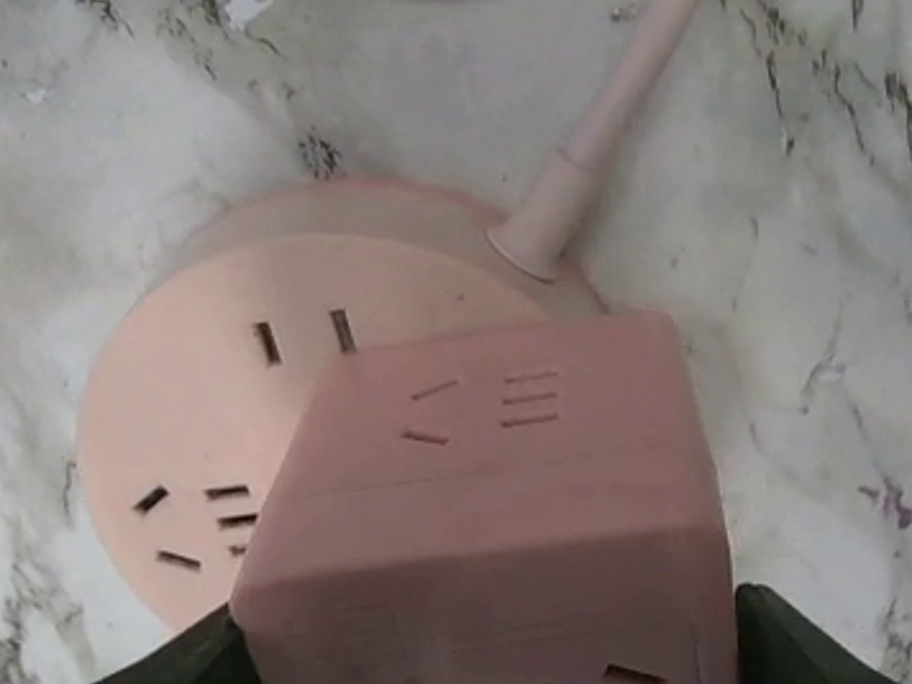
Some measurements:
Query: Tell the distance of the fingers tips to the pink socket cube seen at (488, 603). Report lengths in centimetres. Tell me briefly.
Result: Around 3.3 cm, I'd say.
